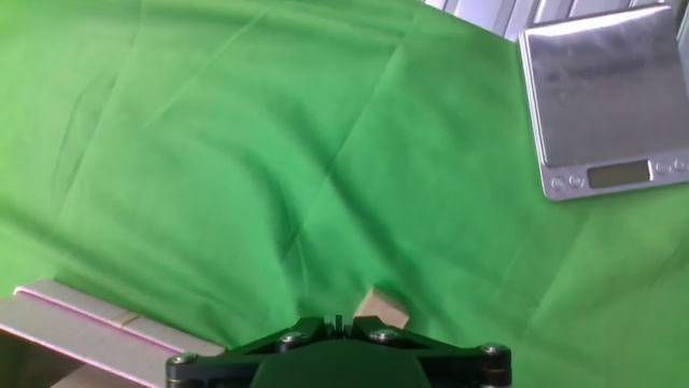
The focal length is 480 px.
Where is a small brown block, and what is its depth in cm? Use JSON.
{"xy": [379, 306], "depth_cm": 33.5}
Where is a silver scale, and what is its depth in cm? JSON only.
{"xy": [604, 55], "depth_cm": 34.3}
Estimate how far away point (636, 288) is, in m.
0.348
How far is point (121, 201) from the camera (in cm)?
37.4
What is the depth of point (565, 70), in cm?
34.4
